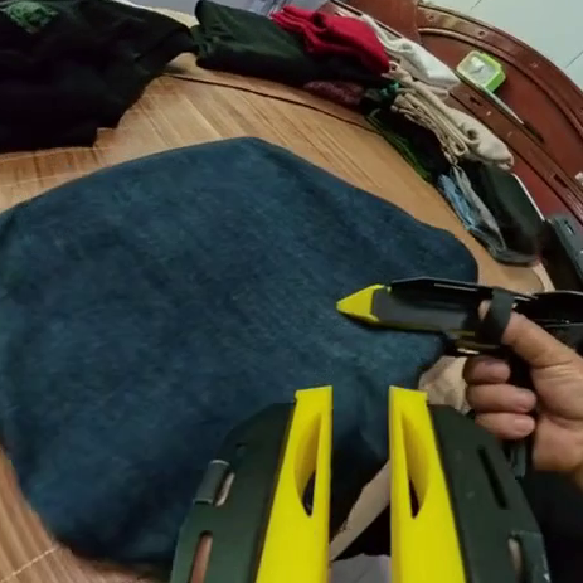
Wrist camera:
**Which of the two, point (578,504) or point (505,154), is further from the camera? Tell me briefly.**
For point (578,504) versus point (505,154), the deeper object is point (505,154).

**Depth estimate for point (392,125), please. Use a full sentence.**
In this image, the depth of point (392,125) is roughly 1.39 metres.

**From the camera, how far is point (204,98)? Tell me briefly.**
Point (204,98) appears at a camera distance of 0.82 metres.

**hey which is further back, point (511,217) or point (579,137)
Use a full sentence.**
Between point (511,217) and point (579,137), the one lying at greater depth is point (579,137).

**Work out how far point (349,98) is from the camera's viewpoint. Use a full sentence.**
The distance from the camera to point (349,98) comes out to 1.44 metres.

